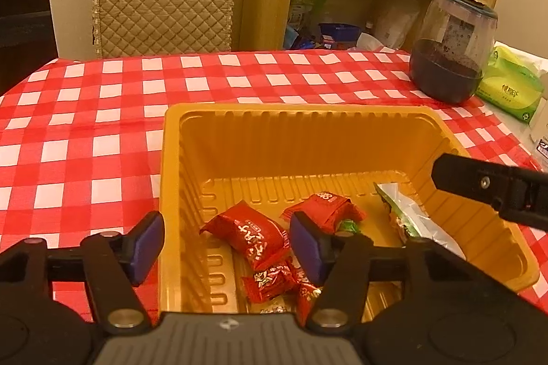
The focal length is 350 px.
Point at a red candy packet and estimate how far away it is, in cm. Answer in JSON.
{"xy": [254, 235], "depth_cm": 23.9}
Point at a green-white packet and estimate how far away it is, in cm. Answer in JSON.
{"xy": [413, 218], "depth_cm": 26.4}
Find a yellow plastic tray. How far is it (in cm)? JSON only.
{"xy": [267, 157], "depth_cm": 31.8}
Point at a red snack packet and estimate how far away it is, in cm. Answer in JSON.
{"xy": [272, 282], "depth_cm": 21.5}
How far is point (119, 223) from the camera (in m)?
0.271
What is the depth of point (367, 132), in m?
0.319
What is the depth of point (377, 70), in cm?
51.9
